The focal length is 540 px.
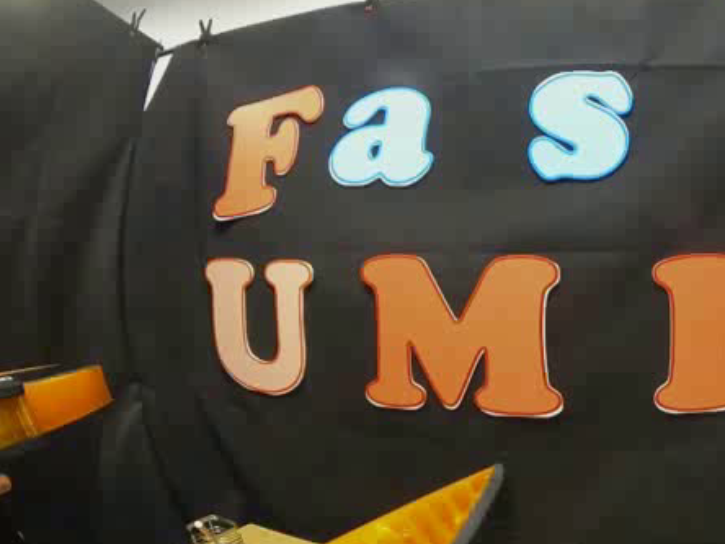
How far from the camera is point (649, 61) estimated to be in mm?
826

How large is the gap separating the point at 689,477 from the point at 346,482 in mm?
650

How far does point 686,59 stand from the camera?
2.600ft

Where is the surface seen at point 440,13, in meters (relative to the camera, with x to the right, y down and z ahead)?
(0.117, -0.645, 1.054)

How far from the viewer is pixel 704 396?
2.344 feet

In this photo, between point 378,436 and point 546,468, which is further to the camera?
point 378,436

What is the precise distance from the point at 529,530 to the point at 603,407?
0.31 m

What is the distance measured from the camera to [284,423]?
1059 millimetres

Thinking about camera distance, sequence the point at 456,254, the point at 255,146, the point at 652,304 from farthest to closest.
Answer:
1. the point at 255,146
2. the point at 456,254
3. the point at 652,304

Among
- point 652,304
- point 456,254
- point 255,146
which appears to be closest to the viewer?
point 652,304

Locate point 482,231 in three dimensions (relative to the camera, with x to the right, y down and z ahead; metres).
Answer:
(0.210, -0.081, 0.898)

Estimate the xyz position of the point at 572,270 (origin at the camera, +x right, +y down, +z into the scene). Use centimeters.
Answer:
(34.9, -0.2, 82.4)

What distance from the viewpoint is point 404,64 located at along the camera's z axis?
3.443 ft

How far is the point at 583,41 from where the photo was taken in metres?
0.89

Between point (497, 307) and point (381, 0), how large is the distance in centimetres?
87.2

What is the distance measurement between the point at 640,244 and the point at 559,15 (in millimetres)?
591

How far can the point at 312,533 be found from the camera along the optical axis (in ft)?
3.42

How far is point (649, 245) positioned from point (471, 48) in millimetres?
594

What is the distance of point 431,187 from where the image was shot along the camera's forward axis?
953 millimetres

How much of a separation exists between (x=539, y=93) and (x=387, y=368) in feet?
2.08

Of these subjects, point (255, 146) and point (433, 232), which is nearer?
point (433, 232)

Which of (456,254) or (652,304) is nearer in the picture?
(652,304)

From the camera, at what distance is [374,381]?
950 millimetres
